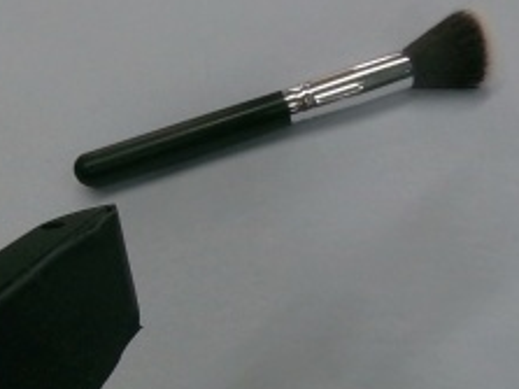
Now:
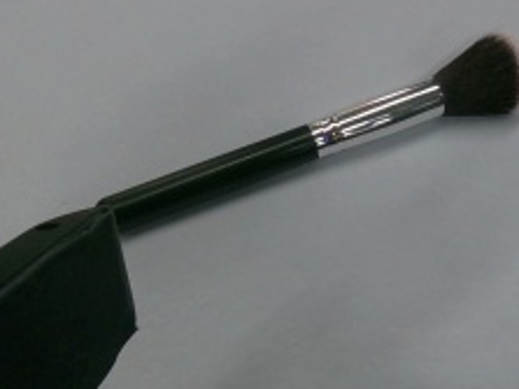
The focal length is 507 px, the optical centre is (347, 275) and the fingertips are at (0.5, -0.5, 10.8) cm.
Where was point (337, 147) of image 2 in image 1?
[310, 113]
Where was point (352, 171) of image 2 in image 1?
[325, 138]
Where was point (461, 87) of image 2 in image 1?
[430, 59]
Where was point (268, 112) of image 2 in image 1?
[245, 80]
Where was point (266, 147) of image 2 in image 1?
[240, 111]
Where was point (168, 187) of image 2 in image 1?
[146, 145]
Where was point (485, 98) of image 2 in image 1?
[452, 72]
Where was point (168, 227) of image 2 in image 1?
[147, 184]
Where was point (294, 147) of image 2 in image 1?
[267, 112]
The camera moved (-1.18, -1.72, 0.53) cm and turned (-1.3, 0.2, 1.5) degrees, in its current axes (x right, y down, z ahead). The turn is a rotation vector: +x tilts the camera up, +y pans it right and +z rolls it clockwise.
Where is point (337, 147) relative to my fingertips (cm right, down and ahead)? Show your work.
Same point in image 1: (310, 113)
Lens distortion: small
With the camera's turn undone = (310, 113) rotated by (1.3, -0.2, -1.5) degrees = (304, 101)
Disparity in y = 101 - 147 = -46 px
Pixels from centre = 101 - 275 = -174 px
Depth = (focal length * move down - pixels from centre * move ahead) / disparity = (507 * (-1.72) - (-174) * 0.53) / (-46) = (-872.04 - (-92.22)) / (-46) = -779.82 / (-46) = 17.0 cm
Right of the camera = (x - centre x) * depth / focal length = (337 - 347) * 17.0 / 507 = -0.3 cm
Down from the camera = (y - centre y) * depth / focal length = (147 - 275) * 17.0 / 507 = -4.3 cm
From the fingertips = (right, down, depth) - fingertips = (-0.3, -4.3, 17.0) - (0.5, -0.5, 10.8) = (-0.8, -3.8, 6.2) cm
Would closing now pinch that exact spot? no
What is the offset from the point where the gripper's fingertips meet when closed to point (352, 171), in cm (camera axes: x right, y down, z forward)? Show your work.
Same point in image 1: (325, 138)
Lens distortion: small
With the camera's turn undone = (325, 138) rotated by (1.3, -0.2, -1.5) degrees = (319, 126)
Disparity in y = 126 - 171 = -45 px
Pixels from centre = 126 - 275 = -149 px
Depth = (focal length * move down - pixels from centre * move ahead) / disparity = (507 * (-1.72) - (-149) * 0.53) / (-45) = (-872.04 - (-78.97)) / (-45) = -793.07 / (-45) = 17.6 cm
Right of the camera = (x - centre x) * depth / focal length = (352 - 347) * 17.6 / 507 = 0.2 cm
Down from the camera = (y - centre y) * depth / focal length = (171 - 275) * 17.6 / 507 = -3.6 cm
From the fingertips = (right, down, depth) - fingertips = (0.2, -3.6, 17.6) - (0.5, -0.5, 10.8) = (-0.3, -3.1, 6.8) cm
Would closing now pinch that exact spot? no
